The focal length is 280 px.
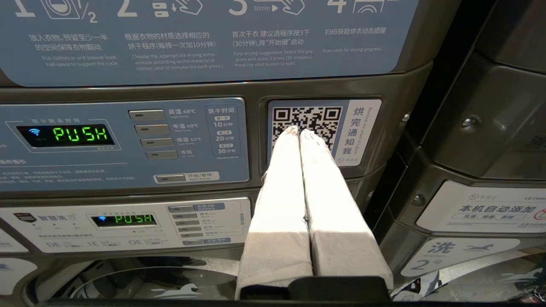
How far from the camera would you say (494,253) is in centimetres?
46.2

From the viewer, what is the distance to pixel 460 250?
1.493ft

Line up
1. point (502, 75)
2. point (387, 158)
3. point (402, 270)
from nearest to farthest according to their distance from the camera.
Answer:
1. point (502, 75)
2. point (387, 158)
3. point (402, 270)

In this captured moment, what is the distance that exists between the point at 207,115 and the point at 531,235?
1.662 feet

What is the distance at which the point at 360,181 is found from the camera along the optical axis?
0.329 metres

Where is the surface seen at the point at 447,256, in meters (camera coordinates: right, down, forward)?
(0.295, 0.171, 0.474)

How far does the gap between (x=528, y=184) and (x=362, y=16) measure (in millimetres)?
311

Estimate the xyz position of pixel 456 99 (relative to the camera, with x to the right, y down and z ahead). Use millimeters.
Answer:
(192, -60, 293)

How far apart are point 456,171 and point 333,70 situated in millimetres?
225

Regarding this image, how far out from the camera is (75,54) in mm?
188

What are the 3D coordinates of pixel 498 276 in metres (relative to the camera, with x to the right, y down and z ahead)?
(0.482, 0.258, 0.599)

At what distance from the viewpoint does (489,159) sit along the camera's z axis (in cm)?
30.5

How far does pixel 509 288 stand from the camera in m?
0.639

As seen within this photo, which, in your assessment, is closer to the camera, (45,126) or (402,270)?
(45,126)

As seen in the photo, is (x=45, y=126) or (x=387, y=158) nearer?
(x=45, y=126)

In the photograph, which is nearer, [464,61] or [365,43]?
[365,43]

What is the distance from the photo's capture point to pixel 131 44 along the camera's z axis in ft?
0.612

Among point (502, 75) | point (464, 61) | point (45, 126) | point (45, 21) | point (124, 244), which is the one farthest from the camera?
point (124, 244)

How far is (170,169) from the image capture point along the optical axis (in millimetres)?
273

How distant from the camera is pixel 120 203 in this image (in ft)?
1.005

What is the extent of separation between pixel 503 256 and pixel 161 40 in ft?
2.067

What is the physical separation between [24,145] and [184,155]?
0.132m

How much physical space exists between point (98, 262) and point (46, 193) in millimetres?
214
